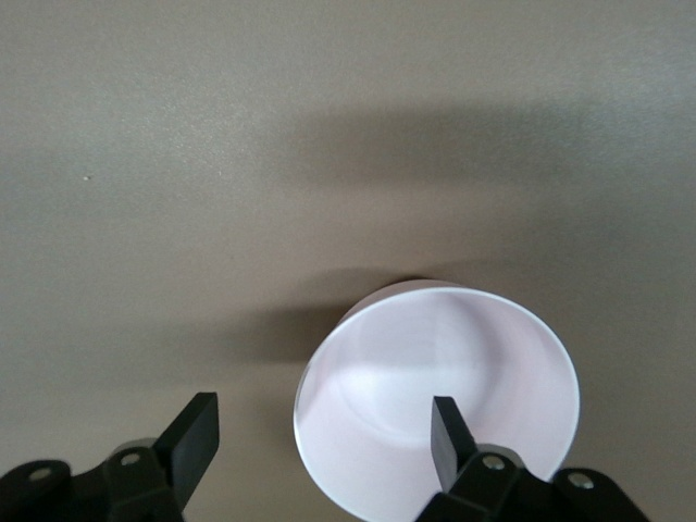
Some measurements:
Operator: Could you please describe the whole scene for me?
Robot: A smooth, round white bowl or cup with a faint pinkish tint sits on a plain grey-beige surface, with its open top facing the camera. Two black gripper fingers reach in from the bottom edge, one of them overlapping the bowl. Soft shadows fall across the surface.
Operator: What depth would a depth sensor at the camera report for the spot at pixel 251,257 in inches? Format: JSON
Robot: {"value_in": 7.8}
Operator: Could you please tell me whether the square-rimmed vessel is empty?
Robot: Its rim is round, but it looks empty.
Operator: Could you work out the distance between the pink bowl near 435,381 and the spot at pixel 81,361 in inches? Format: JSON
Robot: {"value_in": 7.0}
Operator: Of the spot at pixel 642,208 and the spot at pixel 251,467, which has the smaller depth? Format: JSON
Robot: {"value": "spot at pixel 642,208"}
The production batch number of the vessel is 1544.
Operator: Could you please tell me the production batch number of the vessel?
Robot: 1544
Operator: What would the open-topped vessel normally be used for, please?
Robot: Holding food, drink or small items.
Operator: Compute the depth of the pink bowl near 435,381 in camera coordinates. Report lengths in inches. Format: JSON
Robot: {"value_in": 8.4}
